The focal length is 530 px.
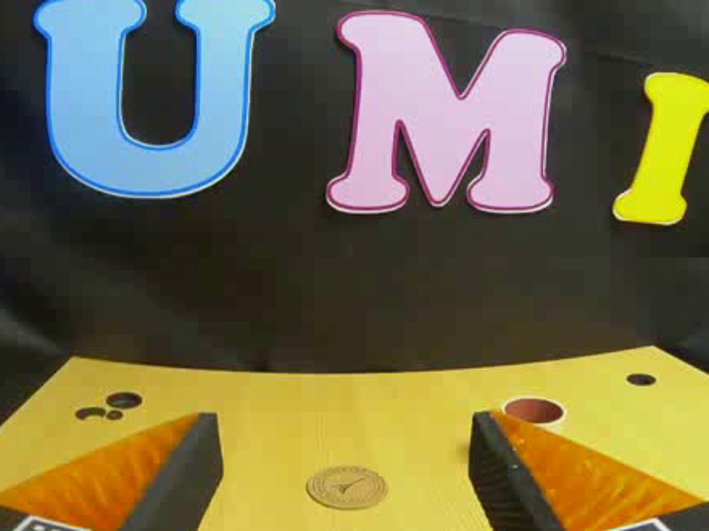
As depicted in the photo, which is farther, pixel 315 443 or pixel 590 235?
pixel 590 235

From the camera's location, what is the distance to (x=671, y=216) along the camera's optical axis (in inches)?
31.97

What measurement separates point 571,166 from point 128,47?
69.1 cm

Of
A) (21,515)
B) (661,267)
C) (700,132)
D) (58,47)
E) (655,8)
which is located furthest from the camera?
(661,267)

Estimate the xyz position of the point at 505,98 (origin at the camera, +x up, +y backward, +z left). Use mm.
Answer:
(272, -695, -223)

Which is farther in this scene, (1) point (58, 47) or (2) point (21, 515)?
(1) point (58, 47)

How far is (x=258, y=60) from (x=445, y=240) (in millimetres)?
403

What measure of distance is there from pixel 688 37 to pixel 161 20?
0.876 metres

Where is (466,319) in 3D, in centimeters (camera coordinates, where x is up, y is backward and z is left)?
(-10.4, -83.2, -18.3)

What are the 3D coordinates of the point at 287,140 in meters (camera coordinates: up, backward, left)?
(0.190, -0.675, 0.091)

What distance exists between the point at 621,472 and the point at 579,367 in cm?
85.6

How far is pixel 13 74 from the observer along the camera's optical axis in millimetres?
562

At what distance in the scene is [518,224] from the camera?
0.780 metres

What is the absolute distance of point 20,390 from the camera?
0.709m

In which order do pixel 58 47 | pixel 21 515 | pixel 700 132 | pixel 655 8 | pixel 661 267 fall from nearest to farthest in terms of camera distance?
pixel 21 515 < pixel 58 47 < pixel 655 8 < pixel 700 132 < pixel 661 267

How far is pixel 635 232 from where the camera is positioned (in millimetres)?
818

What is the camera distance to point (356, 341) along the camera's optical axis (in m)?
0.825

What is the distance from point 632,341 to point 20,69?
116.8 cm

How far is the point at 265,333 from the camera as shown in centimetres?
79.4

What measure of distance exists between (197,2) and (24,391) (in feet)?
2.428

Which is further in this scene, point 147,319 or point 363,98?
point 147,319

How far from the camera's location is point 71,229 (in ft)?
2.202

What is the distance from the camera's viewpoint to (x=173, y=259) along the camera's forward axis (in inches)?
28.31
